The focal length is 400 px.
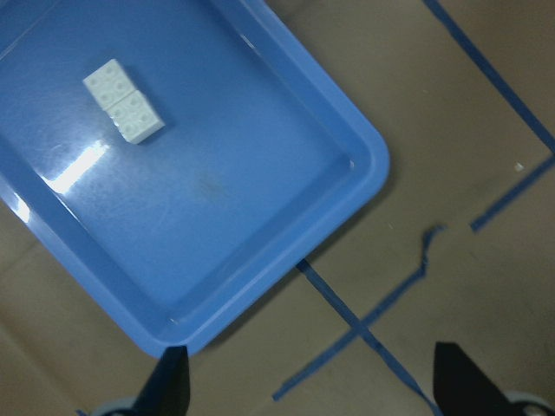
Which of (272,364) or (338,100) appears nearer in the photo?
(338,100)

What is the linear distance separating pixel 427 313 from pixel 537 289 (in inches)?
4.02

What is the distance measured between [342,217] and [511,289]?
175 millimetres

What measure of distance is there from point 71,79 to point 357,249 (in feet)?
0.975

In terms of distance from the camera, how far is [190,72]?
355mm

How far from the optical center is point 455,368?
0.128m

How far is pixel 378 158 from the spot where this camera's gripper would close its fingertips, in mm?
206

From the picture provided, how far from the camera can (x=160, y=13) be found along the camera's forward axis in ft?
1.162

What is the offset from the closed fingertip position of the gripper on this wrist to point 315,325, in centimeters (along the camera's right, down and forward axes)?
(1.8, 4.9, 20.3)

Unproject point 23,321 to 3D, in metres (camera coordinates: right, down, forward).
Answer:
(-0.234, 0.106, 0.360)

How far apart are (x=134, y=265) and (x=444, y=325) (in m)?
0.285

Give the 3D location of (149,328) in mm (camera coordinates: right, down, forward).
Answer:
(-111, 104, 335)

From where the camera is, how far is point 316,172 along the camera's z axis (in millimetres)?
357

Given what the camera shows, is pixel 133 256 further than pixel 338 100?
Yes

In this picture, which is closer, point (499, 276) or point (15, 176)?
point (15, 176)

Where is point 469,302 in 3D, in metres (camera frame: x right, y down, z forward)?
(0.169, 0.089, 0.363)

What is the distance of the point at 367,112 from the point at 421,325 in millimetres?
199

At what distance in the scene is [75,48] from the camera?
355 mm

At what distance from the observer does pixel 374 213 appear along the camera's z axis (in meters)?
0.360

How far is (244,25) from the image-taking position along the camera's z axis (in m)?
0.343

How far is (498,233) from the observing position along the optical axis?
36.1 cm

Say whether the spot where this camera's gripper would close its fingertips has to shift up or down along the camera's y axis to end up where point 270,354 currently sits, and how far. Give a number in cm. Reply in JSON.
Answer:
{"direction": "down", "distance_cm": 7.5}

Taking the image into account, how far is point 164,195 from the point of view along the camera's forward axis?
0.358m

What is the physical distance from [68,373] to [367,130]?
342 mm

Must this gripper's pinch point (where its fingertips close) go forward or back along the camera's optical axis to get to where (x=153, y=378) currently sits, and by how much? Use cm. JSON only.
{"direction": "back", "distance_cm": 3.8}
